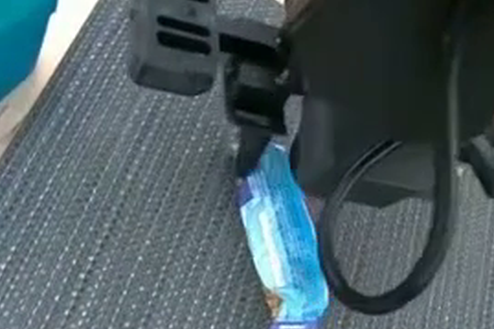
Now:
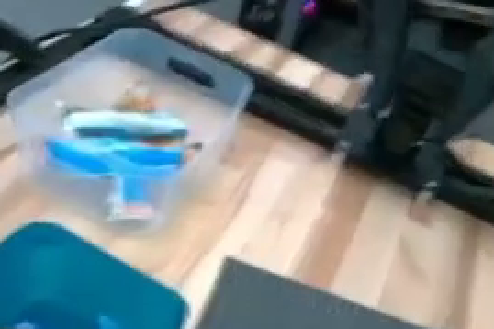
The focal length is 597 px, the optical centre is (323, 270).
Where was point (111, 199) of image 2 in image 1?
out of view
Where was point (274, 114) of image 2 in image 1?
out of view
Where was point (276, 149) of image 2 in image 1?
out of view
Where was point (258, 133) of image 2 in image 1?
out of view
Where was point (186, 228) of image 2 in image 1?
out of view
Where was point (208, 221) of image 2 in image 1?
out of view
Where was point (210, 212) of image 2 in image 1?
out of view
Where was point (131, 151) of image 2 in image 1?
out of view
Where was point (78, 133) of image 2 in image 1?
out of view
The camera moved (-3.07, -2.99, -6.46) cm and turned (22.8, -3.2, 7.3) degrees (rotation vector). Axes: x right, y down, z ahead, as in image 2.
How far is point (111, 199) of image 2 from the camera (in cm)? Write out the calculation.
Match in image 1: out of view, so can't triangulate
Estimated depth: about 50.5 cm
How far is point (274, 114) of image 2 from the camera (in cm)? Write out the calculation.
Match in image 1: out of view, so can't triangulate
Estimated depth: about 69.1 cm
